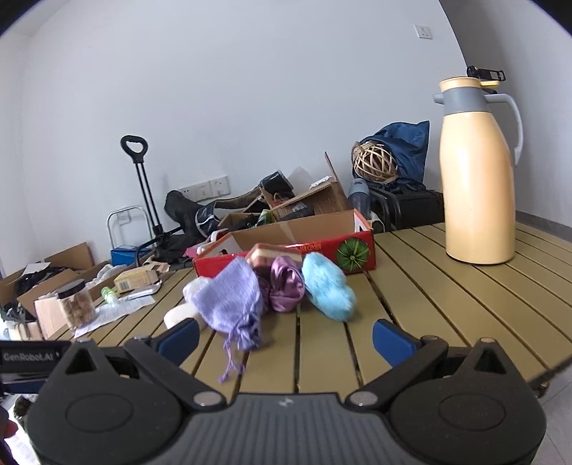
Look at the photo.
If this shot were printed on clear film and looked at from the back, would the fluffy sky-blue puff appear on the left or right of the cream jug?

Right.

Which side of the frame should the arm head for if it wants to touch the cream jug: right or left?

Right.

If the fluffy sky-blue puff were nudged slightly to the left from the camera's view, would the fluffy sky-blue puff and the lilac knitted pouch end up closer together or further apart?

Closer together.

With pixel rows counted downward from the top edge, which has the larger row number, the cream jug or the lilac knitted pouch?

The lilac knitted pouch.

